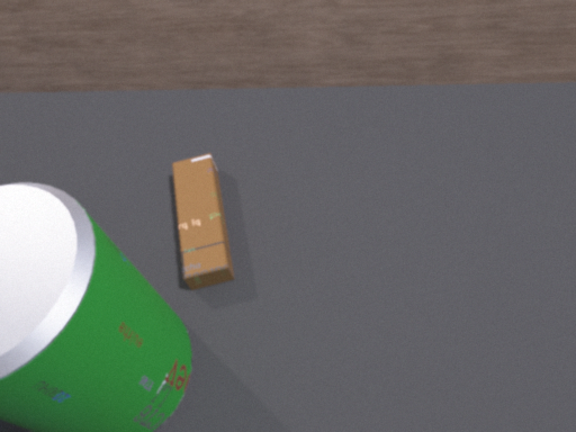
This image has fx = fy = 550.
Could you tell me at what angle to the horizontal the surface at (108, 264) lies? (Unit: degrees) Approximately 90 deg.
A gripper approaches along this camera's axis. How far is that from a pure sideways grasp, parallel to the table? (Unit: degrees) Approximately 57 deg.
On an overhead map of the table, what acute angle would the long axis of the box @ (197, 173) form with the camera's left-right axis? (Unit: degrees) Approximately 79 deg.
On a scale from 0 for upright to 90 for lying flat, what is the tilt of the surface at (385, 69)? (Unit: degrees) Approximately 0 deg.
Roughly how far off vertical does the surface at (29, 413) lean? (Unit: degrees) Approximately 0 deg.
